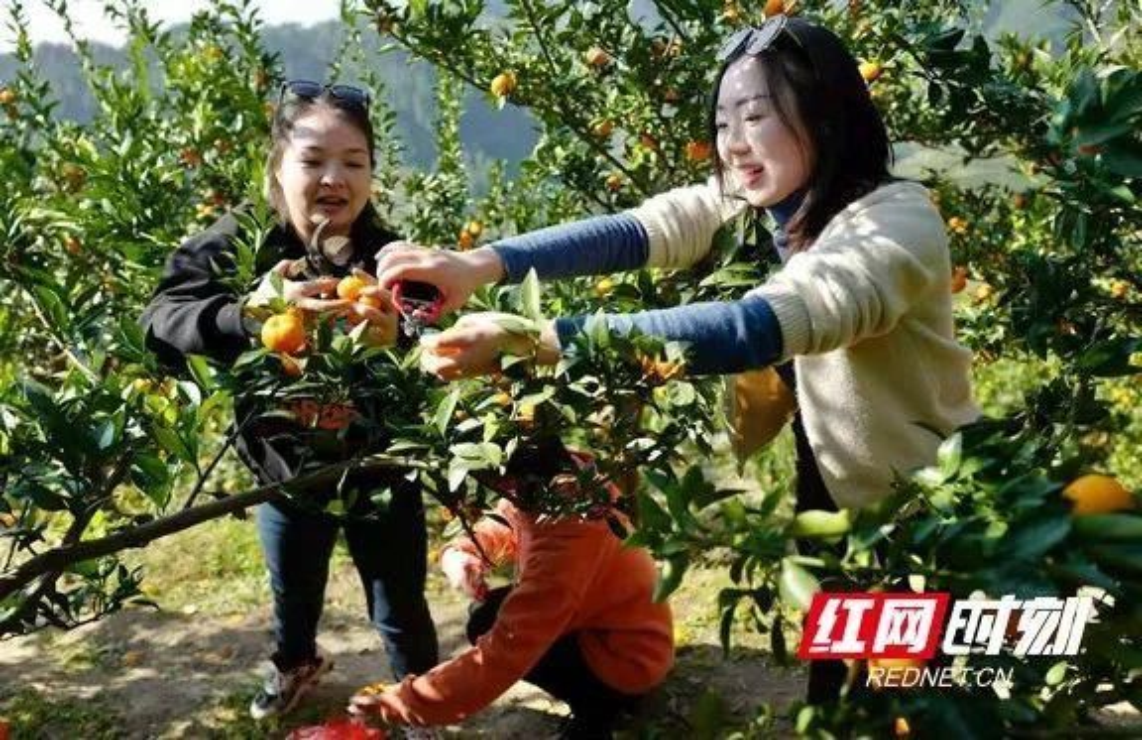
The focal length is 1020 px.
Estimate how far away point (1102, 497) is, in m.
0.78
